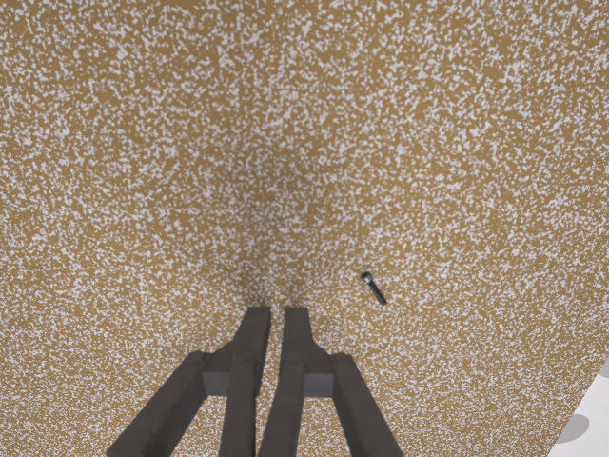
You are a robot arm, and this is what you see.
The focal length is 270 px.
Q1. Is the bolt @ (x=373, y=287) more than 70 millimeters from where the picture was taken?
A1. yes

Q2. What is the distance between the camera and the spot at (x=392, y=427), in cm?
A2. 14.5 centimeters

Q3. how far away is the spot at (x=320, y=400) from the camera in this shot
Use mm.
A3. 137 millimeters

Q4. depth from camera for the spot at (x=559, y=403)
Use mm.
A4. 141 millimeters

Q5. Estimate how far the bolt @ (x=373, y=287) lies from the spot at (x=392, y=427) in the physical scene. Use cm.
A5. 9.5 centimeters

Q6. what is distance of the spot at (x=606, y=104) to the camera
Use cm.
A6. 8.9 centimeters

